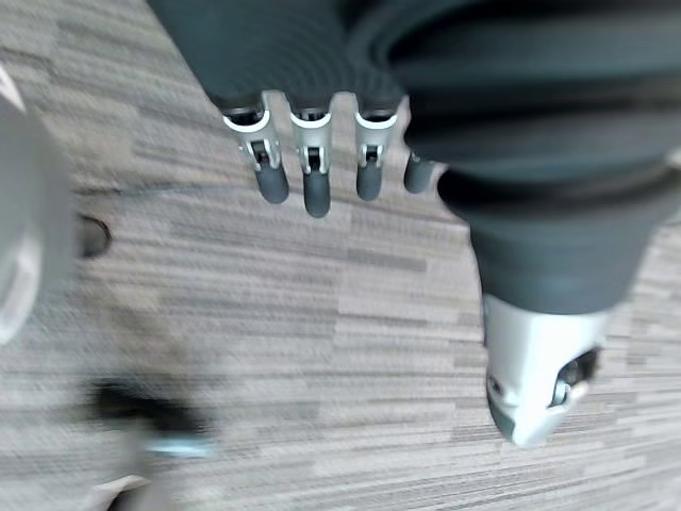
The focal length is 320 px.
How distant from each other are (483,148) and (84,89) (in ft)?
2.023

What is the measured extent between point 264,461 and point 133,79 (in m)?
0.668

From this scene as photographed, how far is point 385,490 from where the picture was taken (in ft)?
2.313

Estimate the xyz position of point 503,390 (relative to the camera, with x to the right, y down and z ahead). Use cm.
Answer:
(8.8, 7.2, 18.7)

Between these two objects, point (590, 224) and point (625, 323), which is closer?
point (590, 224)

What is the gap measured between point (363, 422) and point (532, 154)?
704 millimetres

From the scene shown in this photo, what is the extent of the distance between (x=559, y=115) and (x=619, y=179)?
0.073 ft

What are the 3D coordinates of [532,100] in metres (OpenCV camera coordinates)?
(0.035, -0.032, 0.062)

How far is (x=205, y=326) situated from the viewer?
1.771ft

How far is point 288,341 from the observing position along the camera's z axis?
59.9 cm

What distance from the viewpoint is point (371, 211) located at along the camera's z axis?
2.160ft

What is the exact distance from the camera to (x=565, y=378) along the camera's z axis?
0.548 ft

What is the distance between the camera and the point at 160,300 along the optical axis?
512 mm

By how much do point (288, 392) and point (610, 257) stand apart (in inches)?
23.31

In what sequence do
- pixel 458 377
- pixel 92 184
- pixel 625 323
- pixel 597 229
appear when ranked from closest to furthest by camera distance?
pixel 597 229 → pixel 92 184 → pixel 458 377 → pixel 625 323

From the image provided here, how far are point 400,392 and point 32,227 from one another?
660mm

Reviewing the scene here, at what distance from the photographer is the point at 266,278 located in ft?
1.892

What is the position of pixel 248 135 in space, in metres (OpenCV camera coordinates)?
(-0.038, -0.048, 0.121)

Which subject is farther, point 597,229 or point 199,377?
point 199,377

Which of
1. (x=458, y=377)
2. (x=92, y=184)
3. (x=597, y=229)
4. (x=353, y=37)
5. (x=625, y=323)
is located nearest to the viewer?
(x=353, y=37)

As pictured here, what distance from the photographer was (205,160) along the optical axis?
1.729 feet

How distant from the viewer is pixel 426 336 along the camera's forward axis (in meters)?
0.725

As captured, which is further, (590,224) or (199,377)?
(199,377)
